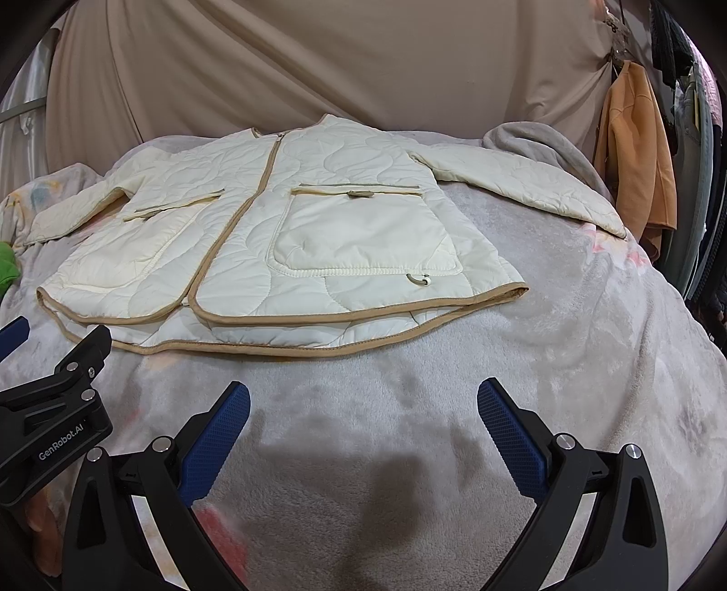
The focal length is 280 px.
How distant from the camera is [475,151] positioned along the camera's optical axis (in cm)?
51.8

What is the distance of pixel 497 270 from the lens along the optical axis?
0.22 metres

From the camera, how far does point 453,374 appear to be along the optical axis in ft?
0.52

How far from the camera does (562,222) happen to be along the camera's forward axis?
38.1 centimetres

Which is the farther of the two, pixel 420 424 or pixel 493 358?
pixel 493 358

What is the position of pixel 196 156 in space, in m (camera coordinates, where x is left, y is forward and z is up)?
(0.357, 0.465, 0.314)

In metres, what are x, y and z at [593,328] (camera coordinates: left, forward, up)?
(-0.210, 0.195, -0.022)

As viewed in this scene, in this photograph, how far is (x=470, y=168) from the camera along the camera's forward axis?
448 millimetres

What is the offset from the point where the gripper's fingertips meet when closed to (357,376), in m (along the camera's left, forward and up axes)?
(0.005, 0.026, -0.004)

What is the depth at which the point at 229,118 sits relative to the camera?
1.705ft

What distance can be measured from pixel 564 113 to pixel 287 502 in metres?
0.87

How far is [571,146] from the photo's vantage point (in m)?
0.45

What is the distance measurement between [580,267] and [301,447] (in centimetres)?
34.7

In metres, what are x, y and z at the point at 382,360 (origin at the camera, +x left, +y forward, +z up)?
(-0.011, 0.164, -0.033)

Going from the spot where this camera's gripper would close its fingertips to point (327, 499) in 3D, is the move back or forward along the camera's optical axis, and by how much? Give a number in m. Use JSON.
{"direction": "back", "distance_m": 0.024}

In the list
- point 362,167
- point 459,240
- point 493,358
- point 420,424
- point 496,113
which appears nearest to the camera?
point 420,424

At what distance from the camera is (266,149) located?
42.5cm

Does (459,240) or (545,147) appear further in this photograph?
(545,147)

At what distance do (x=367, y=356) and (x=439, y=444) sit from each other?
0.07 metres

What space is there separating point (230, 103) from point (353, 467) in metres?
0.73

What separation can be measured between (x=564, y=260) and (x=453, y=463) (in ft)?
0.93

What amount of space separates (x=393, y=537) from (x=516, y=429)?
0.243ft

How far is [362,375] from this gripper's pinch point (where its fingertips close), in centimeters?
2.7

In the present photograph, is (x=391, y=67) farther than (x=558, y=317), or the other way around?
(x=391, y=67)

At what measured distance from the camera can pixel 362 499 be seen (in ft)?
0.35

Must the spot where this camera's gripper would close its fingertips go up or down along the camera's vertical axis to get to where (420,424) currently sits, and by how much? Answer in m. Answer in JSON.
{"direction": "down", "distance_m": 0.027}

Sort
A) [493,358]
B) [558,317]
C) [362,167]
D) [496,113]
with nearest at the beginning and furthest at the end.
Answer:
1. [493,358]
2. [558,317]
3. [362,167]
4. [496,113]
